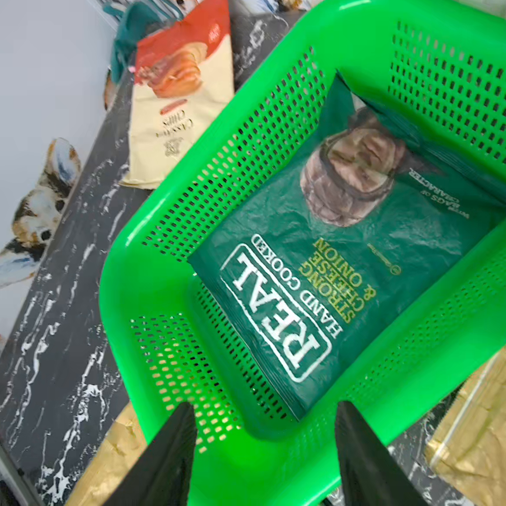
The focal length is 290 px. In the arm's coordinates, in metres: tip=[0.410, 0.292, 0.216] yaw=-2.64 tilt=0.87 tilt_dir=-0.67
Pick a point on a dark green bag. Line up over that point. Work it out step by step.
Dark green bag: pixel (375, 209)
Spot straight below the gripper: (352, 378)
Offset right in the image ≈ 0.032 m
Offset up in the image ≈ 0.138 m
Image right, in the arm's axes = (cos(yaw), sin(yaw)) = (cos(-2.64), sin(-2.64)) = (-0.877, -0.481)
Image up, in the arm's axes = (-sin(yaw), cos(yaw)) = (0.481, -0.877)
Move = offset right × image right + offset up × image up = 0.032 × (-0.877, -0.481) + 0.138 × (0.481, -0.877) = (0.038, -0.136) m
Target = tip + move = (0.410, 0.292) + (0.038, -0.136) = (0.448, 0.156) m
Distance to move = √(0.038² + (-0.136)²) = 0.141 m
Lined up already (within 0.02 m)? 0.141 ≥ 0.02, so no
